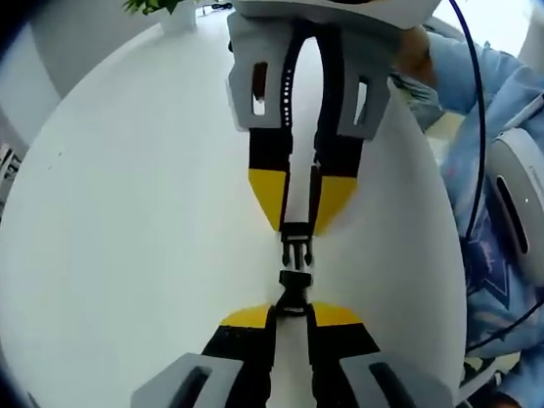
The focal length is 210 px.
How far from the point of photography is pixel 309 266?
0.135 m

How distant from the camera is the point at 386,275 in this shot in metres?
0.127

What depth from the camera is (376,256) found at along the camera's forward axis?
134 mm

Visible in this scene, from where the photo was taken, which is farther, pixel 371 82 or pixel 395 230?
pixel 395 230

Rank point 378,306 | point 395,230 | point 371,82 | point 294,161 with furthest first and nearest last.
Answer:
point 294,161
point 395,230
point 378,306
point 371,82

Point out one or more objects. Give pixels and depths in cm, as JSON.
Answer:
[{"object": "big white round table", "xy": [109, 207], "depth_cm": 16.6}]

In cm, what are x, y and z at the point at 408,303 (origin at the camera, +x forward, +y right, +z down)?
(11.5, 9.9, 7.3)

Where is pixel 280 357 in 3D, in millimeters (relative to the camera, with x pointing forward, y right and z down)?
(107, 4, 99)

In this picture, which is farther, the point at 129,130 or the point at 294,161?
the point at 129,130

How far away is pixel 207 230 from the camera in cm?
15.1

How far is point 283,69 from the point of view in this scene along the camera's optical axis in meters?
0.079

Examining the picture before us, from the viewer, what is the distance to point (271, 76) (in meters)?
0.081

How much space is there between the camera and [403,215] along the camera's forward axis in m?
0.147

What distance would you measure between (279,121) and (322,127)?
24 millimetres

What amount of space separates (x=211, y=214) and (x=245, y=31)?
0.416 ft

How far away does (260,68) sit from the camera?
81 mm

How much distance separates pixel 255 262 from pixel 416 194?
0.151 meters

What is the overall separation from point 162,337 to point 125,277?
0.059m
